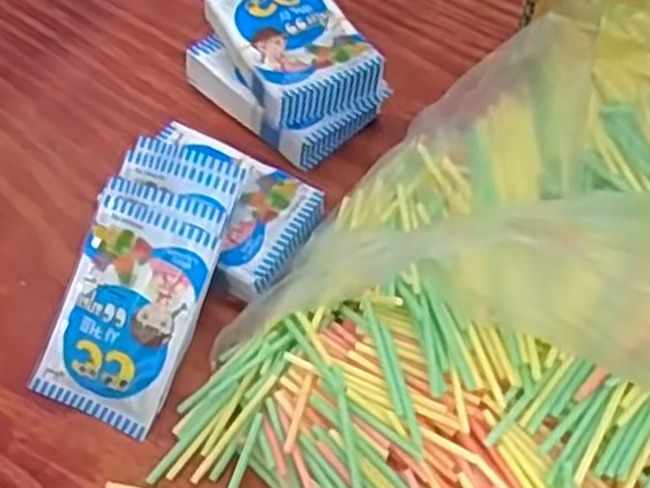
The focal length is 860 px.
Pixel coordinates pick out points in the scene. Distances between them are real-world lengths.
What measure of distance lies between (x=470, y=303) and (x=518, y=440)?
0.065 m

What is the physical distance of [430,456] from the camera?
0.377 metres

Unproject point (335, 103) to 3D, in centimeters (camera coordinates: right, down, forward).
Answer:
(0.6, -8.1, 49.7)

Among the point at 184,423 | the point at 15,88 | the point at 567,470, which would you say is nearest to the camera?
the point at 567,470

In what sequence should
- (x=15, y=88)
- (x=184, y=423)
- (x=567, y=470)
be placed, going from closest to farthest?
(x=567, y=470) < (x=184, y=423) < (x=15, y=88)

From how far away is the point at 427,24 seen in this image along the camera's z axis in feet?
1.944

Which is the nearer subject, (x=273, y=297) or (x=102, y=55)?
(x=273, y=297)

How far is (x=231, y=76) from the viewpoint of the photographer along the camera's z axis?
0.521 meters

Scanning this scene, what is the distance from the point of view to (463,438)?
38.3 cm

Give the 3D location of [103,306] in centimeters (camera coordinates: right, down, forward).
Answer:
(-10.8, 3.1, 41.5)

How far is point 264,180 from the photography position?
47.0 centimetres

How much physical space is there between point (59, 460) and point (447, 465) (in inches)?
7.11

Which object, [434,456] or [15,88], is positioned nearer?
[434,456]

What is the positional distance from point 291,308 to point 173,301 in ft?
0.190

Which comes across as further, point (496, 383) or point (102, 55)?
point (102, 55)

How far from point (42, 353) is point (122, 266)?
0.064 m

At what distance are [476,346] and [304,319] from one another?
85mm

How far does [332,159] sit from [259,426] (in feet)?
0.611

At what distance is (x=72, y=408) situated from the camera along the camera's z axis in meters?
0.417

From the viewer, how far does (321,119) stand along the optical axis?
49.6cm

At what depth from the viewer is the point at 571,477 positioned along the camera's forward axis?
14.40 inches

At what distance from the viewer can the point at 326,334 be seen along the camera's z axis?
0.413m

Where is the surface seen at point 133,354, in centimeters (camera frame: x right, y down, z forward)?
(-9.3, 5.4, 41.1)
